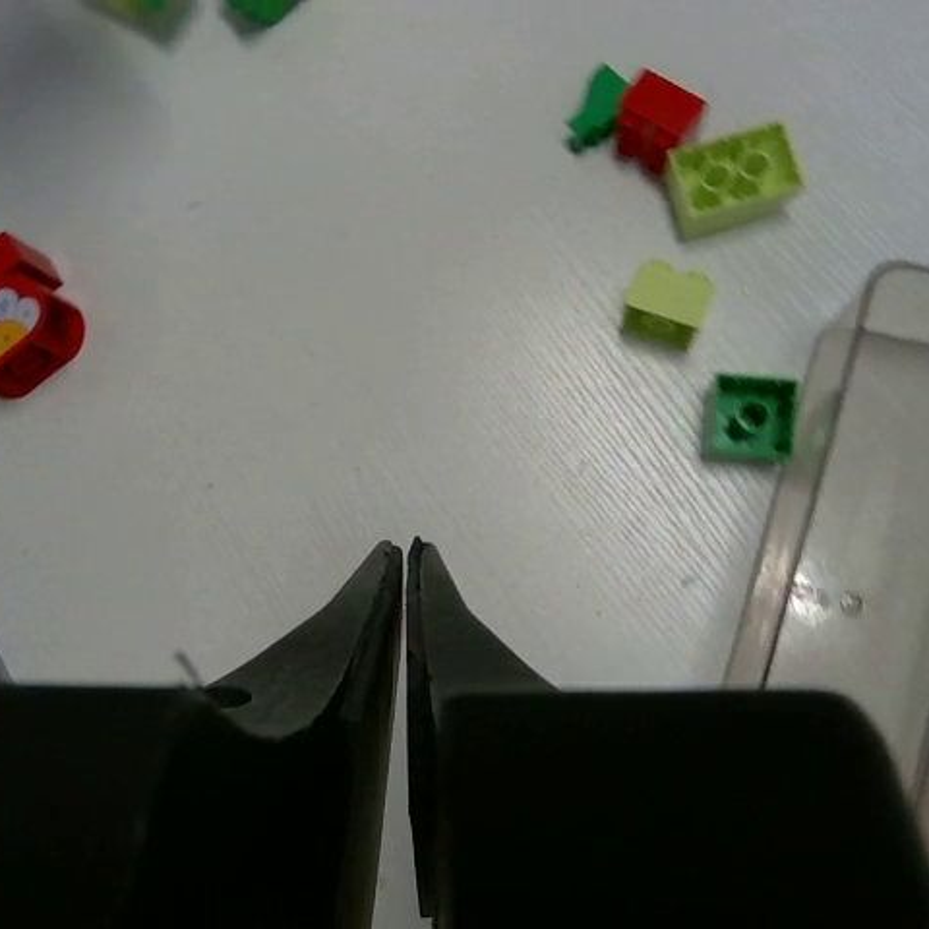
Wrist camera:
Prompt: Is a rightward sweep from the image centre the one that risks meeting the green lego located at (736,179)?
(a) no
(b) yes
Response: b

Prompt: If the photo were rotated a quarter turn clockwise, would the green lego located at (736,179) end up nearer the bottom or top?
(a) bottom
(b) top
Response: a

